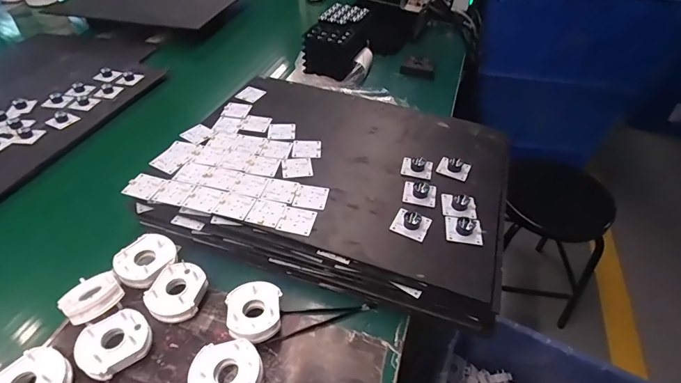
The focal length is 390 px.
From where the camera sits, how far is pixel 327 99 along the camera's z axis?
0.722m

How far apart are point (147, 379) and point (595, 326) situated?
1399 millimetres

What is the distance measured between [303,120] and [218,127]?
5.59 inches

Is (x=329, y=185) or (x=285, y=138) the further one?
(x=285, y=138)

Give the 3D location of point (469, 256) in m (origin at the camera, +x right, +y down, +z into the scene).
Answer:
(0.157, 0.079, 0.471)

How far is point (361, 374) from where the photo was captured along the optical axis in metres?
0.430

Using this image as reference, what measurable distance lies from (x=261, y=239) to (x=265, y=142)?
187mm

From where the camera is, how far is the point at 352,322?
18.64 inches

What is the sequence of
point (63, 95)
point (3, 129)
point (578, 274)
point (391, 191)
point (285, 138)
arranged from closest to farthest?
point (391, 191)
point (285, 138)
point (3, 129)
point (63, 95)
point (578, 274)

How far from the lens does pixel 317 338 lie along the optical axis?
0.452 meters

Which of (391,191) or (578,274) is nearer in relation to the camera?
(391,191)

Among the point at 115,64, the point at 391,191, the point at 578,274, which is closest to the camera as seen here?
the point at 391,191

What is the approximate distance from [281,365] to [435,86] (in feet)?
2.309

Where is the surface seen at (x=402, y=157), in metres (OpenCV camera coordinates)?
(0.096, -0.054, 0.605)

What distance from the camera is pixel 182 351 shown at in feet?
1.453

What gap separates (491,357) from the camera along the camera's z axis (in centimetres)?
107.0

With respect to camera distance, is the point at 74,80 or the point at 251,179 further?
the point at 74,80

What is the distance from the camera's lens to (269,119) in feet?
2.174

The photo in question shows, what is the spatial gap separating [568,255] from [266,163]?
104.5 centimetres

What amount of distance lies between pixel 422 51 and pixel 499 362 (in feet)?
2.970

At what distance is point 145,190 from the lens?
0.530 metres

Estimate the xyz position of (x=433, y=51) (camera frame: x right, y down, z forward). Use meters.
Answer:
(0.264, -0.396, 1.099)

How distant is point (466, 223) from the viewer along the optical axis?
49.2 centimetres
